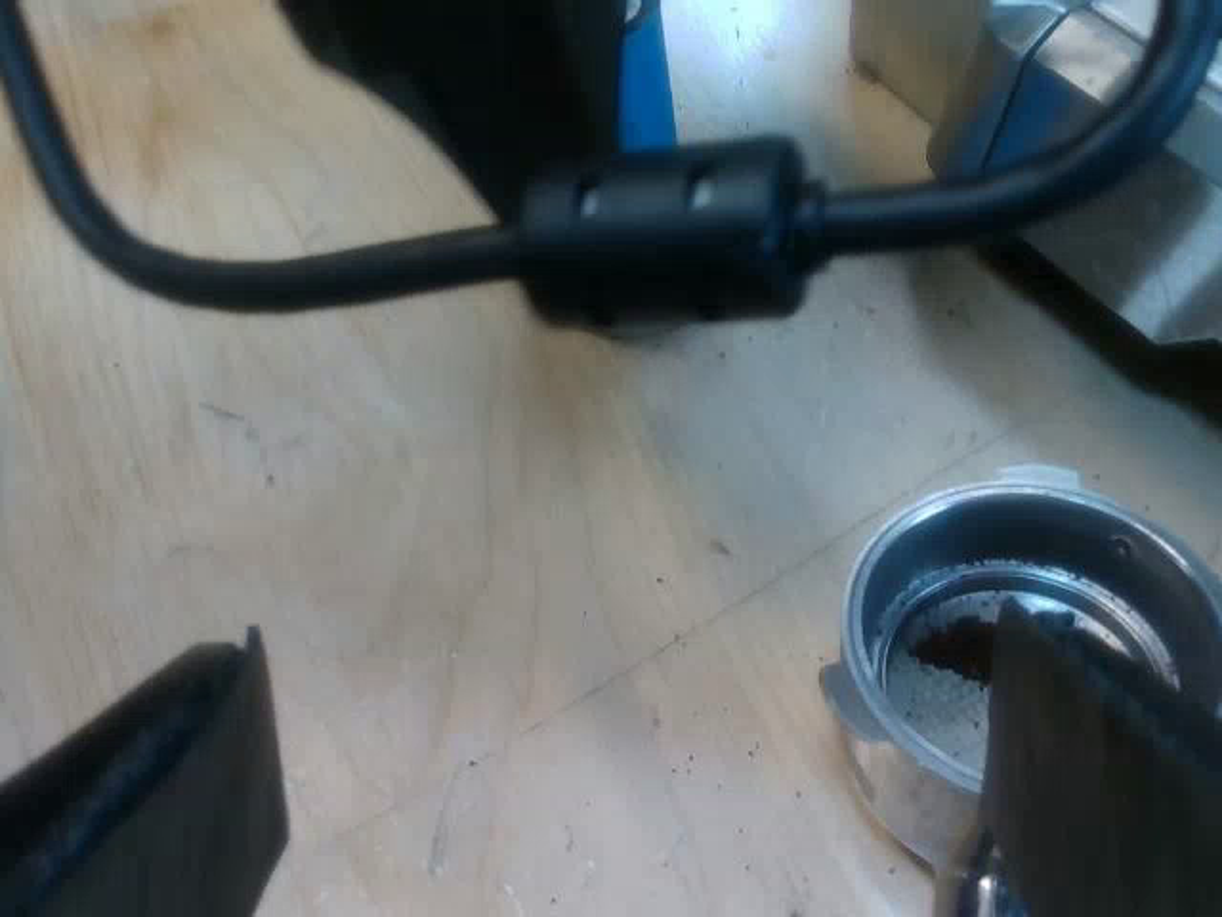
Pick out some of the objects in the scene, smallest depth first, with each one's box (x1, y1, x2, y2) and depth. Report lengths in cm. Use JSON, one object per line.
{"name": "coffee grounds", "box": [909, 617, 995, 686], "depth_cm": 20.1}
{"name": "blue object", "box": [983, 65, 1098, 174], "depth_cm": 23.9}
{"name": "silver espresso machine", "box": [852, 0, 1222, 346], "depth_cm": 24.7}

